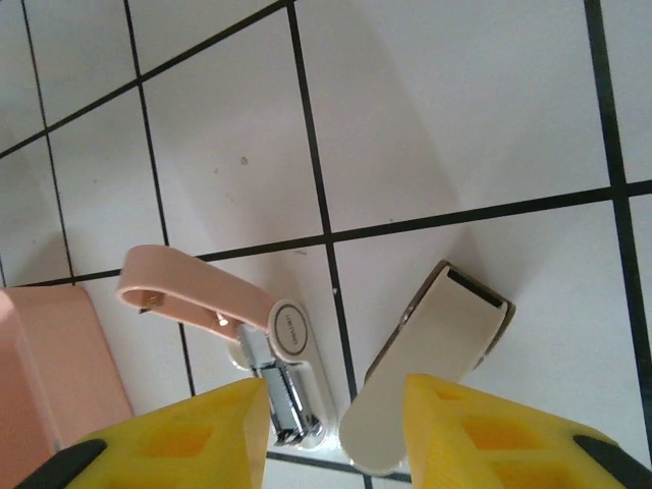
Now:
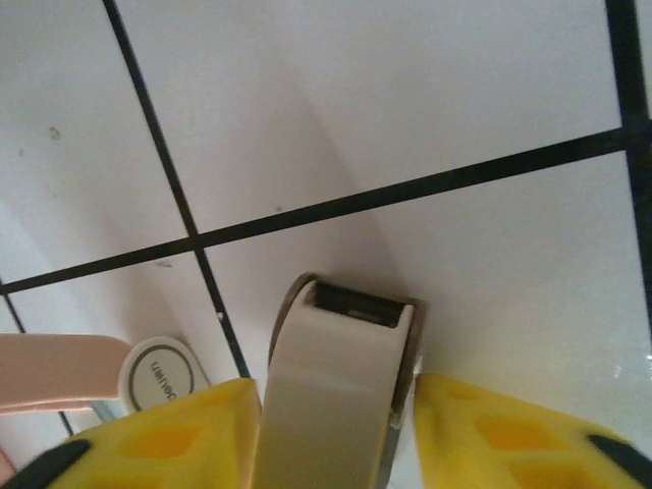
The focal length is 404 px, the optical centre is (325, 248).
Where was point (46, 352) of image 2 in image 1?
[235, 287]
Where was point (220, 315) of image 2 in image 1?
[335, 290]
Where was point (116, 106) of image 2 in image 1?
[292, 145]
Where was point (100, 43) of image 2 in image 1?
[290, 107]
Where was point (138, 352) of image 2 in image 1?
[279, 306]
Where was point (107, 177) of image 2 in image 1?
[273, 190]
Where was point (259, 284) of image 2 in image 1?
[369, 270]
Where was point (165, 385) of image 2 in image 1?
[293, 331]
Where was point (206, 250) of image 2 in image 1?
[334, 244]
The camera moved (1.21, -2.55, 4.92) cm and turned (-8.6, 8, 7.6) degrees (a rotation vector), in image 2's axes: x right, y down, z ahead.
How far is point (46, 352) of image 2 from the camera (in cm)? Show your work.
Match in image 1: (235, 287)
Lens distortion: small
With the camera's turn undone = (235, 287) rotated by (8.6, -8, -7.6) degrees = (176, 242)
Disparity in x = 176 − 46 = 130 px
Pixels from centre = 176 − 325 = -149 px
Depth = (focal length × move right − pixels from centre × move ahead) / disparity = (404 × 1.21 − (-149) × 4.92) / 130 = (488.84 − (-733.08)) / 130 = 1221.92 / 130 = 9.4 cm
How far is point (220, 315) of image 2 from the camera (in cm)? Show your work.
Match in image 1: (335, 290)
Lens distortion: small
With the camera's turn undone = (335, 290) rotated by (8.6, -8, -7.6) degrees = (280, 231)
Disparity in y = 231 − 315 = -84 px
Pixels from centre = 231 − 248 = -17 px
Depth = (focal length × move down − pixels from centre × move ahead) / disparity = (404 × (-2.55) − (-17) × 4.92) / (-84) = (-1030.2 − (-83.64)) / (-84) = -946.56 / (-84) = 11.3 cm
